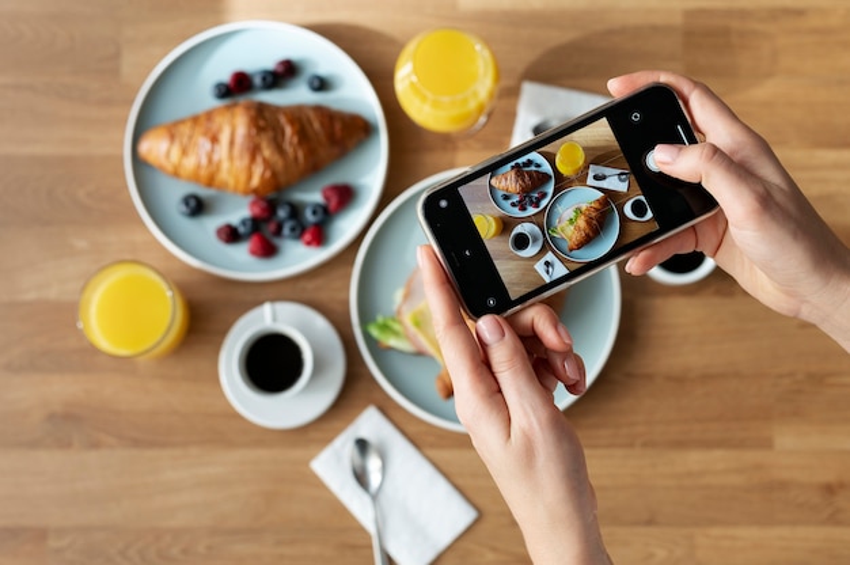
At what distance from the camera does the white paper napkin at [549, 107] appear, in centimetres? I'd say 114cm.
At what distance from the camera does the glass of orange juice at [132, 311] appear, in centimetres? I'd say 112cm.
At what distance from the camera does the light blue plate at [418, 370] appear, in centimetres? I'd say 112cm.
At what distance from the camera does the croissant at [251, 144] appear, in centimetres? I'd say 113cm.
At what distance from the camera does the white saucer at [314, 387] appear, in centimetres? I'd say 112cm.
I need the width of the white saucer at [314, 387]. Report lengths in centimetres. Around 12cm across.
